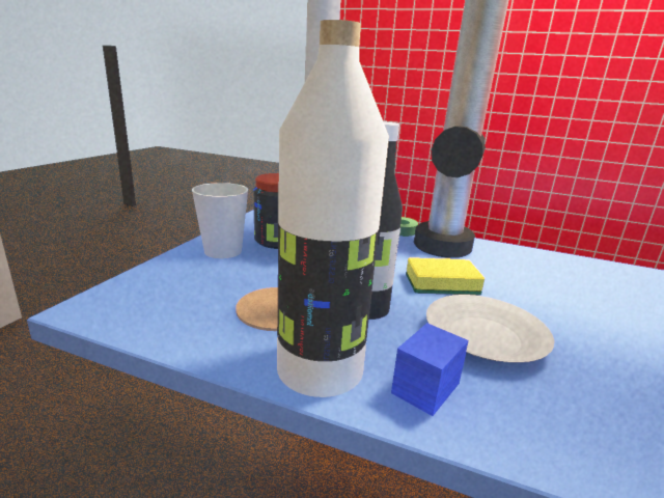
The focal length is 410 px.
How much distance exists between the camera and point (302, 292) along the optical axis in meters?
0.346

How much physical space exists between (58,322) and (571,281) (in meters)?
0.710

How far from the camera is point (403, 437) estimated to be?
0.345m

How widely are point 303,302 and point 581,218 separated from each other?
0.835m

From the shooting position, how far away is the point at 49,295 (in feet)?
6.813

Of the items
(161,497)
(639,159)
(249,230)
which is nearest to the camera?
(249,230)

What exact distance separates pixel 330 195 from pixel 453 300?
0.295m

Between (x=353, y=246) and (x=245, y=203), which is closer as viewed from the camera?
(x=353, y=246)

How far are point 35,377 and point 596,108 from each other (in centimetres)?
193.3

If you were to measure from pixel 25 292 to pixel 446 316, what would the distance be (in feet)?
7.600

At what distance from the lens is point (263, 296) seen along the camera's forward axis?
1.782 feet

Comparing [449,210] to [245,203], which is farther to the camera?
[449,210]

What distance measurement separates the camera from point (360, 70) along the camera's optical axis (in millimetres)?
310

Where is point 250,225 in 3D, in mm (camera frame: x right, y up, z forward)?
(-158, 45, 805)

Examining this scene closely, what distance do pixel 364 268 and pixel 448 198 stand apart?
39.7 centimetres

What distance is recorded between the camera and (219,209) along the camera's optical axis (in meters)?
0.613

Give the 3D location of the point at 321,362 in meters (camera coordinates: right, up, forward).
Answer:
(-0.010, -0.101, 0.368)

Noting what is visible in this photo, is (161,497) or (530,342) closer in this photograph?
(530,342)

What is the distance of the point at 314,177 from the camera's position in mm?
307

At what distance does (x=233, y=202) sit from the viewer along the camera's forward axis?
618 mm

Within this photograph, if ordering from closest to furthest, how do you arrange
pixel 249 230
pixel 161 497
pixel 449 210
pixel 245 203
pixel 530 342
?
1. pixel 530 342
2. pixel 245 203
3. pixel 449 210
4. pixel 249 230
5. pixel 161 497

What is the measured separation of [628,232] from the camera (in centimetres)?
90.9

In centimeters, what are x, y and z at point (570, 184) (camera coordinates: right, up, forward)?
(52.8, 14.4, 91.8)
